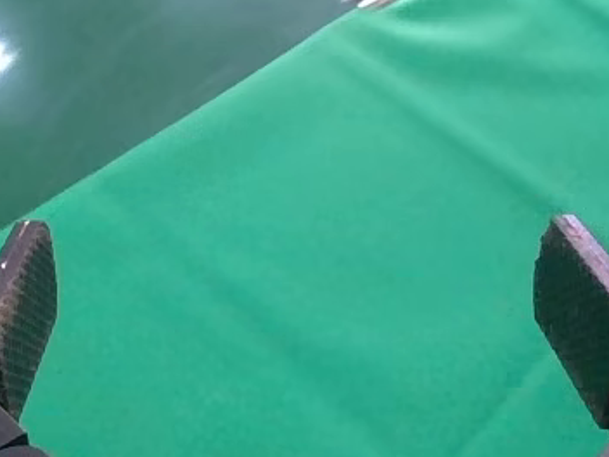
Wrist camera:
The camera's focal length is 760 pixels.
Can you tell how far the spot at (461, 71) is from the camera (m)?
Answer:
0.697
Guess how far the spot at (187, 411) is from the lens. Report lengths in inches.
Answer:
18.9
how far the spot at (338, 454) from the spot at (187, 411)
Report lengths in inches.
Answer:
3.9
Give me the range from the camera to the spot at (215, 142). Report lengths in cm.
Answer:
59.7
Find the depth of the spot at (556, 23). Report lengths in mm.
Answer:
763
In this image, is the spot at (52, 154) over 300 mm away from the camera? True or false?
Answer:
True.
